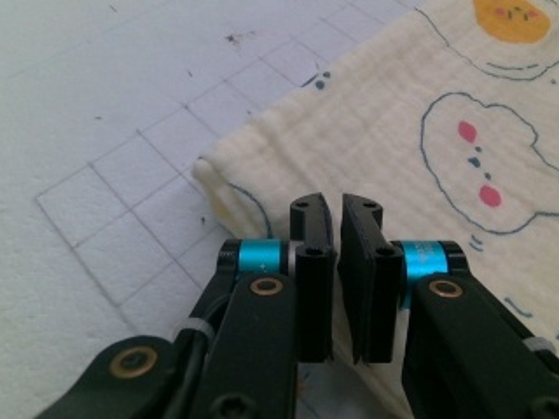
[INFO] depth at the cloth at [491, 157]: 0.128 m
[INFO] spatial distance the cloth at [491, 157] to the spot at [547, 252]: 0.038 m
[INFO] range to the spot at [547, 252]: 0.106 m
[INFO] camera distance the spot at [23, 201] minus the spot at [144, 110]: -0.020 m
